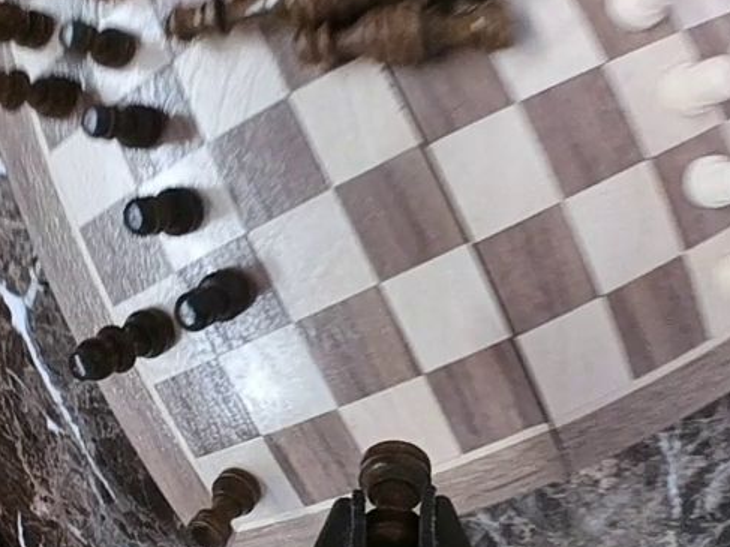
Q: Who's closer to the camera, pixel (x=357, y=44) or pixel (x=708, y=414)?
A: pixel (x=357, y=44)
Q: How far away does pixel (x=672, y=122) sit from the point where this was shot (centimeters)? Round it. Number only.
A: 13
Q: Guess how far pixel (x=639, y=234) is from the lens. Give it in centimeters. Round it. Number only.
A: 14
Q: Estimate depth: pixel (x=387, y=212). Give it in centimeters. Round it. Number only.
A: 15
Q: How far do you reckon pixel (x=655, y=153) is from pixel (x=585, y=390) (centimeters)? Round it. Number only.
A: 7
